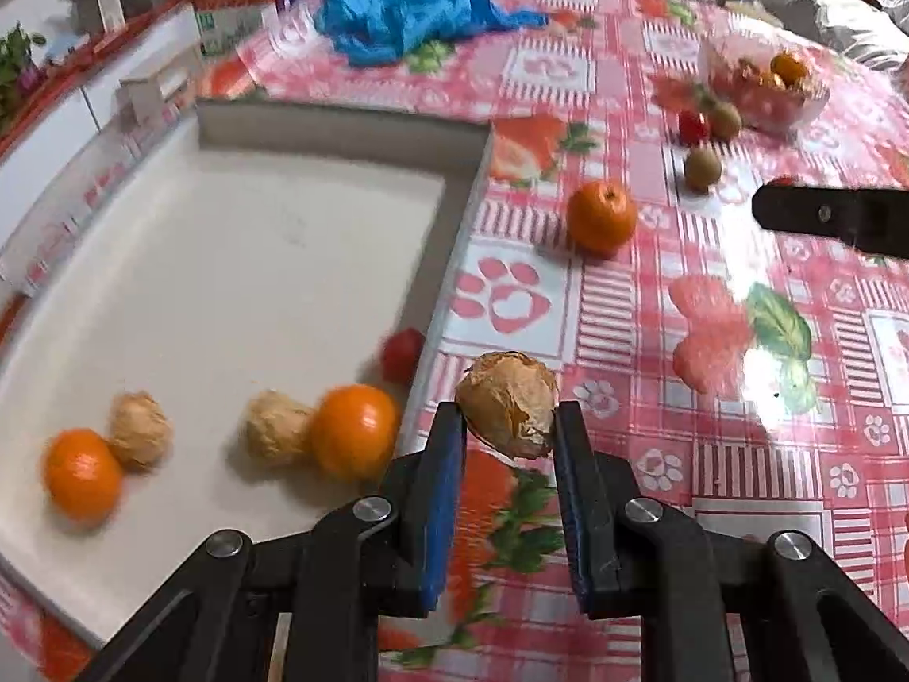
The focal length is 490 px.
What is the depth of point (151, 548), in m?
0.14
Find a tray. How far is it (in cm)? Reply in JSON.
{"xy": [259, 254], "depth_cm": 23.1}
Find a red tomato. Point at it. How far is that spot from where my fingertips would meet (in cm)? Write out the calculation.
Where the fingertips would meet: at (508, 418), depth ≈ 13.1 cm
Red tomato: at (401, 351), depth ≈ 18.7 cm
Forward = object depth - fingertip depth = 18.7 - 13.1 = 5.6 cm
Right of the fingertips ≈ -4.2 cm
Down from the fingertips ≈ -1.1 cm
Straight-line distance = √(forward² + right² + down²) = √(5.6² + (-4.2)² + (-1.1)²) = 7.1 cm
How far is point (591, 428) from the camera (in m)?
0.19
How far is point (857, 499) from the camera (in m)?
0.17
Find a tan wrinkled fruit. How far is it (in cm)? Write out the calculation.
Pixel: (506, 398)
Edge pixels: (499, 451), (511, 351)
Apparent size = √((511 - 499)² + (451 - 351)²) = 101 px
Actual size ≈ 2.4 cm
Depth = focal length · actual size / apparent size = 490 · 2.4 / 101 = 11.6 cm
